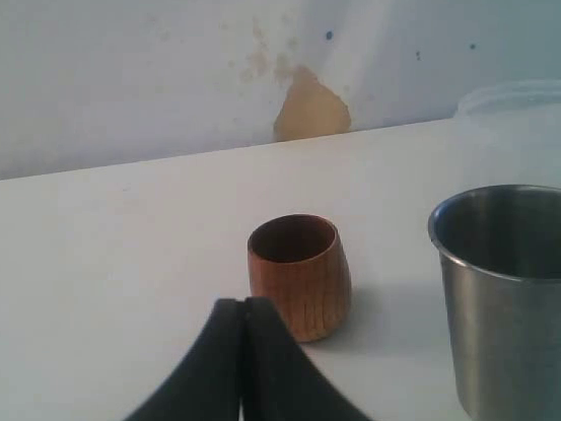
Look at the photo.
Relative to the brown cup near (x=299, y=276), the tumbler near (x=506, y=306) is on the right in the image.
the depth move for the brown cup near (x=299, y=276) to reach the tumbler near (x=506, y=306), relative to the camera, is closer
